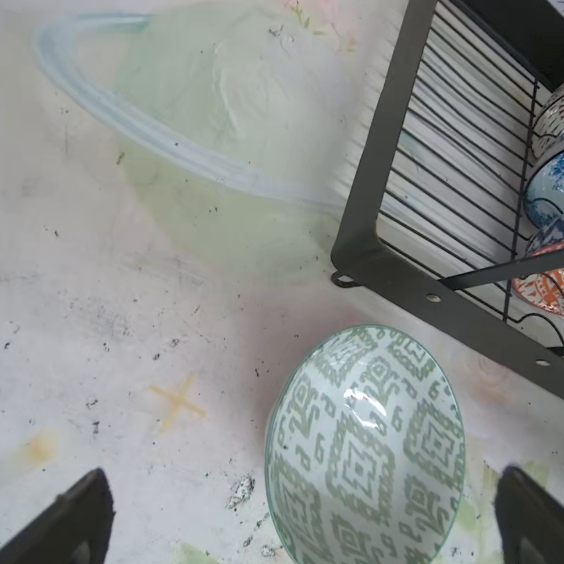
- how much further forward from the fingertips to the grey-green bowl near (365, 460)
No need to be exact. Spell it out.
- Ten centimetres.
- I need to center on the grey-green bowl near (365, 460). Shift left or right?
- Right.
